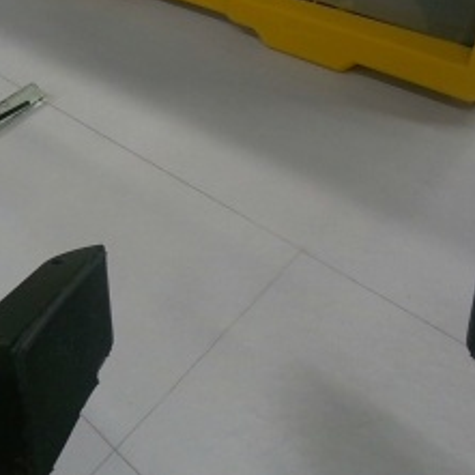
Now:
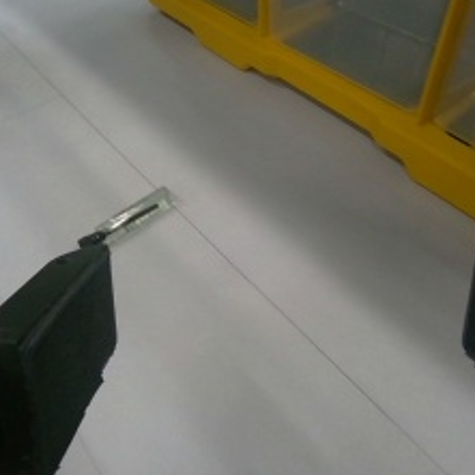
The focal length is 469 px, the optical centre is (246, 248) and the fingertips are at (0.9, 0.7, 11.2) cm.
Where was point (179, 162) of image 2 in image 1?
[47, 68]
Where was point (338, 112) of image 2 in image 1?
[195, 3]
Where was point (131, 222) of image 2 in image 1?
[4, 118]
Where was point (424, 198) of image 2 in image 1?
[282, 60]
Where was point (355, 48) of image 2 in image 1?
out of view
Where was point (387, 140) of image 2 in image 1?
[239, 13]
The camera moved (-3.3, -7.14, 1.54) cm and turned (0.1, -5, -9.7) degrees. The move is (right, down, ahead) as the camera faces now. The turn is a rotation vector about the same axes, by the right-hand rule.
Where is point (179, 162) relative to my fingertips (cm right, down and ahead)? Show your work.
Match in image 1: (47, 68)
Lens distortion: small
Corrected for the turn = (47, 68) rotated by (-0.1, 5, 9.7) degrees = (125, 48)
Disparity in y = 48 − 162 = -114 px
Pixels from centre = 48 − 248 = -200 px
Depth = (focal length × move down − pixels from centre × move ahead) / disparity = (469 × (-7.14) − (-200) × 1.54) / (-114) = (-3348.66 − (-308)) / (-114) = -3040.66 / (-114) = 26.7 cm
Right of the camera = (x − centre x) × depth / focal length = (179 − 246) × 26.7 / 469 = -3.8 cm
Down from the camera = (y − centre y) × depth / focal length = (162 − 248) × 26.7 / 469 = -4.9 cm
Offset = (right, down, depth) − fingertips = (-3.8, -4.9, 26.7) − (0.9, 0.7, 11.2) = (-4.7, -5.6, 15.5) cm
If I closed now, would that point be between the fingertips? no
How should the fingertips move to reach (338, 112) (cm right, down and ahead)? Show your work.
Match in image 1: (195, 3)
Lens distortion: small
Corrected for the turn = (195, 3) rotated by (-0.1, 5, 9.7) degrees = (278, 3)
Disparity in y = 3 − 112 = -109 px
Pixels from centre = 3 − 248 = -245 px
Depth = (focal length × move down − pixels from centre × move ahead) / disparity = (469 × (-7.14) − (-245) × 1.54) / (-109) = (-3348.66 − (-377.3)) / (-109) = -2971.36 / (-109) = 27.3 cm
Right of the camera = (x − centre x) × depth / focal length = (338 − 246) × 27.3 / 469 = 5.4 cm
Down from the camera = (y − centre y) × depth / focal length = (112 − 248) × 27.3 / 469 = -7.9 cm
Offset = (right, down, depth) − fingertips = (5.4, -7.9, 27.3) − (0.9, 0.7, 11.2) = (4.5, -8.6, 16.1) cm
If I closed now, would that point be between the fingertips? no
